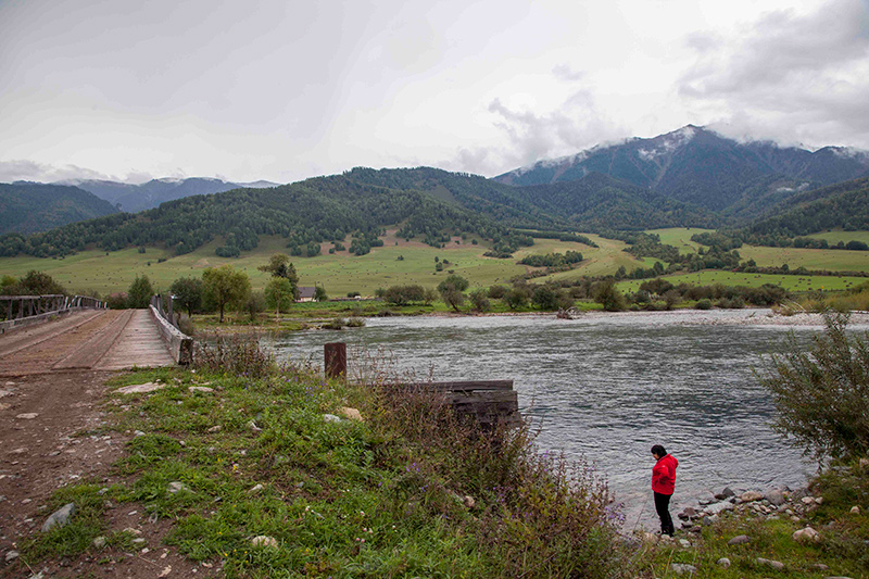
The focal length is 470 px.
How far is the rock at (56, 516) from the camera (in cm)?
395.8
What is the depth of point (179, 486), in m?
4.668
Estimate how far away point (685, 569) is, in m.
6.729
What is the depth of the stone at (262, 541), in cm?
406.6
